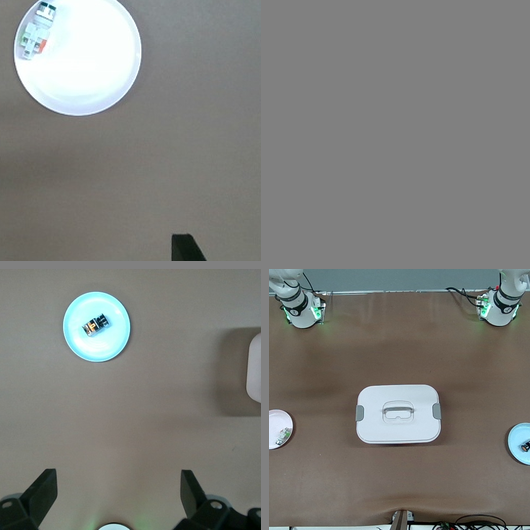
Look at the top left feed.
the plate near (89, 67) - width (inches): 7
